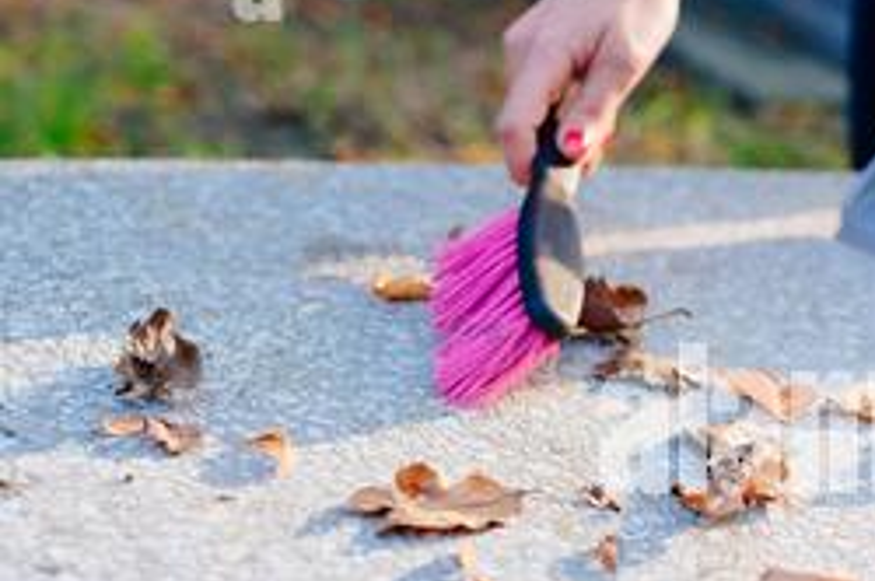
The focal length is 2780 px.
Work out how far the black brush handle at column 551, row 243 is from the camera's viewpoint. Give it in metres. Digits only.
1.32
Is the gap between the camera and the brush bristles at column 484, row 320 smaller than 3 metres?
yes
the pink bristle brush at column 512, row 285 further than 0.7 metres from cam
yes
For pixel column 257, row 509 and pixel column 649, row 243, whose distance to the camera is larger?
pixel column 649, row 243
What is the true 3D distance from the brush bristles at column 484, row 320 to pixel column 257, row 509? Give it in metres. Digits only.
0.19
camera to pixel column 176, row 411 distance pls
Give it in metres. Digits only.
1.24
